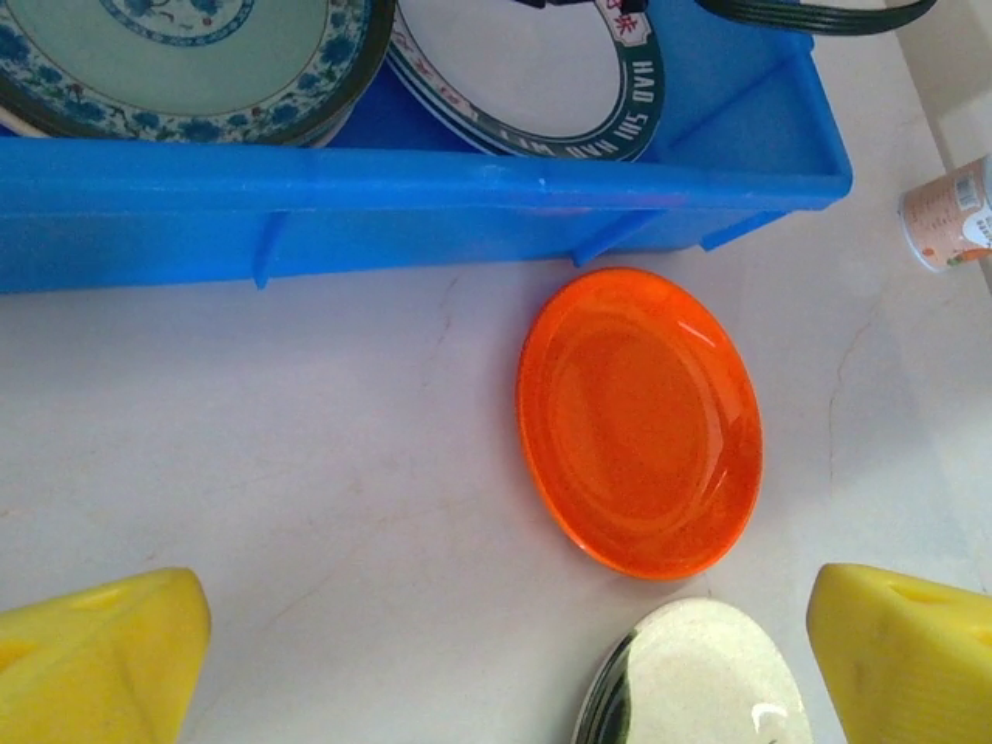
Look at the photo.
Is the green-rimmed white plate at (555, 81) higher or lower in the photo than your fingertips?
The green-rimmed white plate at (555, 81) is higher in the photo.

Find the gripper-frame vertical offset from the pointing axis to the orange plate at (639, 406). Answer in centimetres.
The TCP, moving up or down in the gripper's frame to center on the orange plate at (639, 406), needs to go 7.7 cm down.

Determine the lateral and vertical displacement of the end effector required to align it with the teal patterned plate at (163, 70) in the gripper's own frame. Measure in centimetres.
In the gripper frame, pointing the fingers straight at the teal patterned plate at (163, 70) calls for a shift of 11.9 cm to the left and 7.5 cm up.

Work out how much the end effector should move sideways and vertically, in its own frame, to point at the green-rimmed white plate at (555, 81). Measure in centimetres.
It's 2.7 cm to the right and 7.1 cm up.

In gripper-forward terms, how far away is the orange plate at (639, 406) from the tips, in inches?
7.9 in.

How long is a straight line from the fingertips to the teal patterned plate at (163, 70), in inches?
8.6 in away.

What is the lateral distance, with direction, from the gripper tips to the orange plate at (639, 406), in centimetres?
Around 6.9 cm to the right.

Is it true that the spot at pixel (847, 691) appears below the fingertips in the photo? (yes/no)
Yes.

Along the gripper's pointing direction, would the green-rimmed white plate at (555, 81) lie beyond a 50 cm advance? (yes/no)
No.

